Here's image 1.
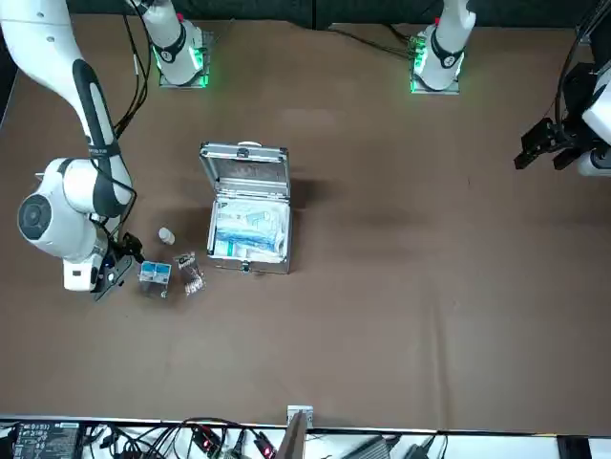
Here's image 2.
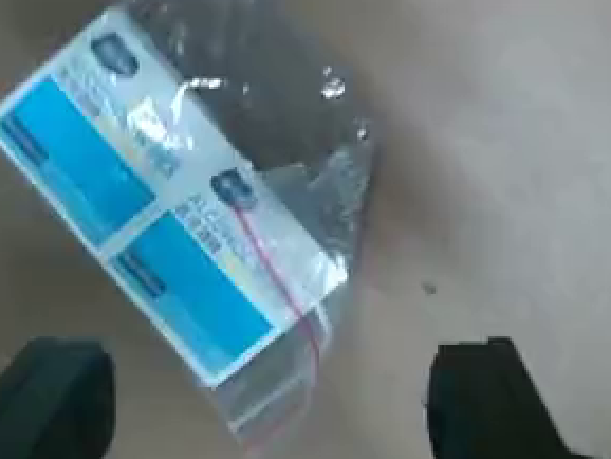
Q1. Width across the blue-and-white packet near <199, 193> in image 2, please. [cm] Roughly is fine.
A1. Approximately 11 centimetres.

